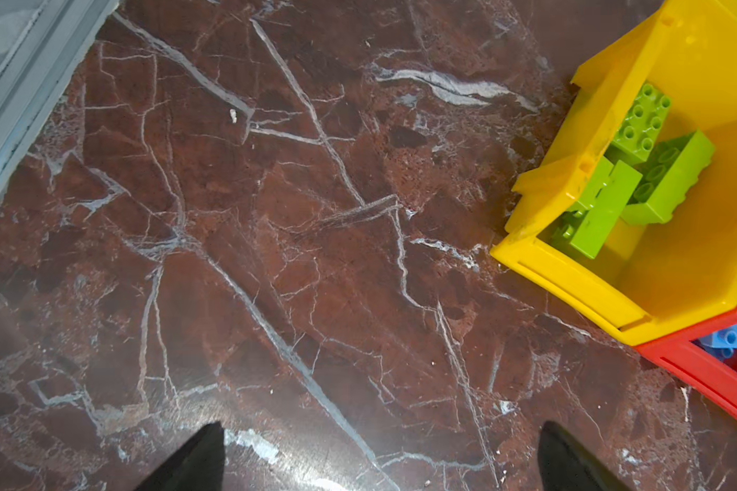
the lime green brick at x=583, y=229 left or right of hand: Right
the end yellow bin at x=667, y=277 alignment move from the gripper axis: Right: 20 centimeters / down: 4 centimeters
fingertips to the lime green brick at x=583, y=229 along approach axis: 15 centimeters
